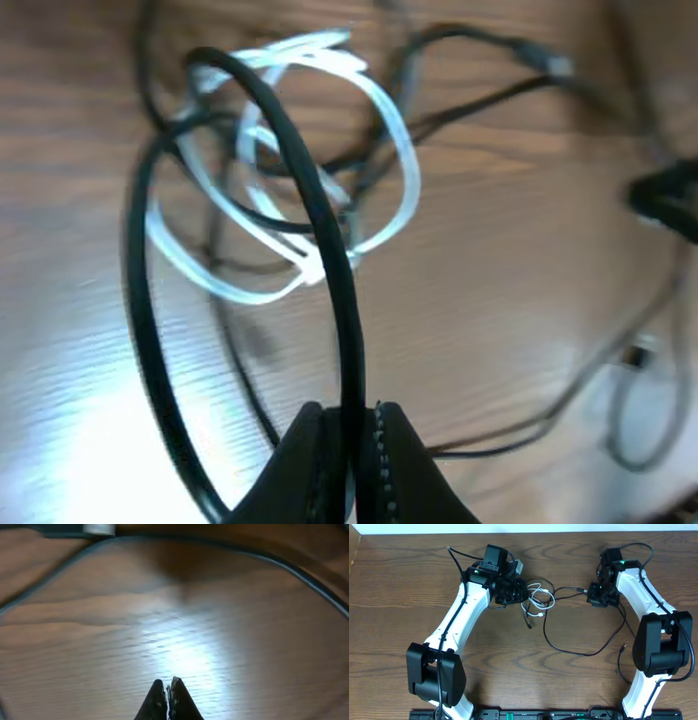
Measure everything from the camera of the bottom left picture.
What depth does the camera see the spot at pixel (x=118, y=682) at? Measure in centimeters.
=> 15.6 centimeters
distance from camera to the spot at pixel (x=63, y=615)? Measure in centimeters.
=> 13.5 centimeters
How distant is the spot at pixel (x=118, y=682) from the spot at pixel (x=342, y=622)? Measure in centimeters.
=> 15.3 centimeters
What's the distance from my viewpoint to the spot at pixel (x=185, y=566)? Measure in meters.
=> 0.116 meters
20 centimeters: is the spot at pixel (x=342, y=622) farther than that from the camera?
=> no
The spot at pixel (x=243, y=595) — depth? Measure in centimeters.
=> 12.0 centimeters
